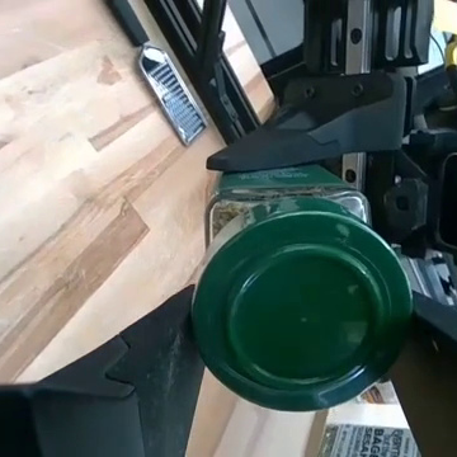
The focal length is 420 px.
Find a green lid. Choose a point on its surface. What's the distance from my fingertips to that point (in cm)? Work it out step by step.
Where the fingertips would meet: pixel (296, 300), depth ≈ 10.9 cm
Green lid: pixel (302, 309), depth ≈ 8.2 cm
Forward = object depth - fingertip depth = 8.2 - 10.9 = -2.7 cm
Right of the fingertips ≈ -0.1 cm
Down from the fingertips ≈ -0.3 cm
Straight-line distance = sqrt(forward^2 + right^2 + down^2) = sqrt((-2.7)^2 + (-0.1)^2 + (-0.3)^2) = 2.7 cm
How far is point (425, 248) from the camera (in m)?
0.195
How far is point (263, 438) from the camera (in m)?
0.507
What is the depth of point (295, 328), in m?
0.083
